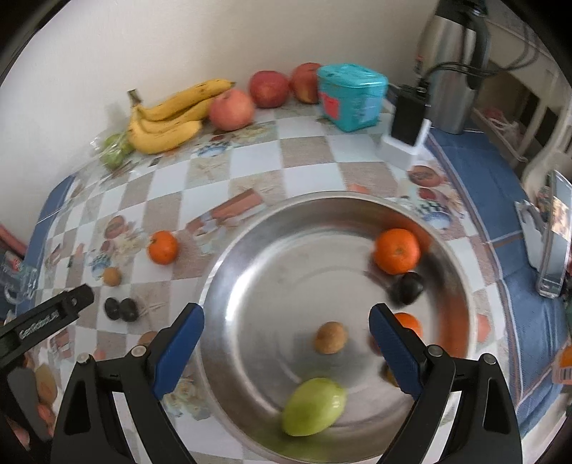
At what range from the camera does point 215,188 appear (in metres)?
0.256

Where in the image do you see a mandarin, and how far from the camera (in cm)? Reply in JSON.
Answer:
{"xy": [396, 251], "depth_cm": 16.0}

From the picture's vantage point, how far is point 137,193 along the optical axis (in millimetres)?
280

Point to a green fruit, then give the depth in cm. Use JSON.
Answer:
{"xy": [314, 407], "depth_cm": 11.7}

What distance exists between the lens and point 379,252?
0.565 ft

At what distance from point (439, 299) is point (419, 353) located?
126 millimetres

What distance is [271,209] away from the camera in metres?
0.191

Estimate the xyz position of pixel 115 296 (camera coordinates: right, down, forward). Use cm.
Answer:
(-21.4, 6.4, 21.0)

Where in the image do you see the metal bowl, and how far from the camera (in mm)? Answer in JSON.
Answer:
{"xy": [228, 256], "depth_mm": 182}

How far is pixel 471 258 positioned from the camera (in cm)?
17.4

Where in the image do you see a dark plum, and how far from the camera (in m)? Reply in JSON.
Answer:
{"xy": [407, 287], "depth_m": 0.156}

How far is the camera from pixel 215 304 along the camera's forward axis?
173mm

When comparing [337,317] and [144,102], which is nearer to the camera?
[337,317]

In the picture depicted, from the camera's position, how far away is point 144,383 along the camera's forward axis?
5.0 cm

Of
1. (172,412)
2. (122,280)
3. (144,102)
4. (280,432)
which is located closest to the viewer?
(280,432)

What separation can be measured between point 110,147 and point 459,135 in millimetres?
652

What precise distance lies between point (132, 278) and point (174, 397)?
14.8cm

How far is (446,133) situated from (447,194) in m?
0.161

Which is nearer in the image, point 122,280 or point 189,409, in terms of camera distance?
point 189,409

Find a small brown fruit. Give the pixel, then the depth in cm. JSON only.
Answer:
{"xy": [330, 337], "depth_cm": 14.9}

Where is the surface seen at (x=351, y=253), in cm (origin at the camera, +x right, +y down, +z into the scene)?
(6.2, 0.8, 19.8)

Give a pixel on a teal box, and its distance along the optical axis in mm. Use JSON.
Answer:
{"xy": [351, 96], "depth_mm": 222}

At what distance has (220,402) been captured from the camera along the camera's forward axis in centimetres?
12.8
